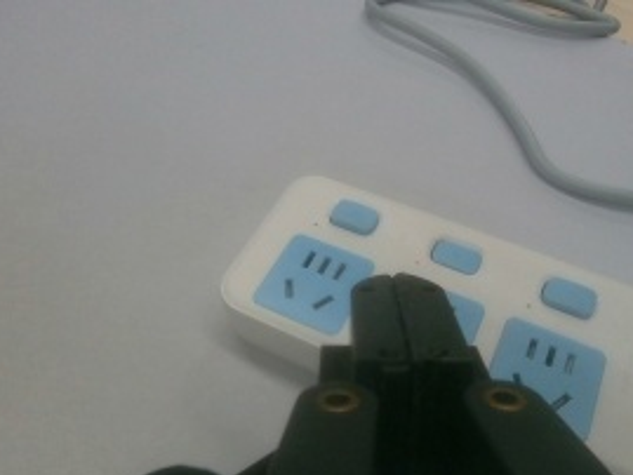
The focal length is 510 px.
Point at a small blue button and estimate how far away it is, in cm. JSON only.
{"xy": [568, 297], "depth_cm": 17.9}
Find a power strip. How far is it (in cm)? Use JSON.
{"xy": [577, 335], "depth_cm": 17.3}
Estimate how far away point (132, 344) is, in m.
0.204
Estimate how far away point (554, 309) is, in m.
0.179
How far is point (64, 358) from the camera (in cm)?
20.1
